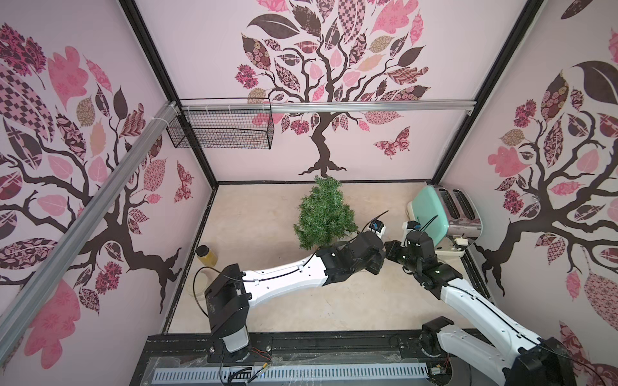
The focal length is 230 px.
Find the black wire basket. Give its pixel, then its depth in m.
(257, 131), 0.839 m
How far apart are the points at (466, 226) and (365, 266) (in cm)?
64.7
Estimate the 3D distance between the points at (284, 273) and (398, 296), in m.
0.574
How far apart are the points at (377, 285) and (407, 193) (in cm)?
52.9
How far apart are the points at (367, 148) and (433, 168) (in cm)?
40.3
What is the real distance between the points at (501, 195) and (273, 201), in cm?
94.4
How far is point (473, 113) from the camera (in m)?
0.961
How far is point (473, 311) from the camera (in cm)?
50.0
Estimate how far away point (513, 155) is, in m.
0.796
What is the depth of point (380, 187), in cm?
120.5
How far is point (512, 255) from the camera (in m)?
0.809
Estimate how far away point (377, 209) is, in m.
1.128
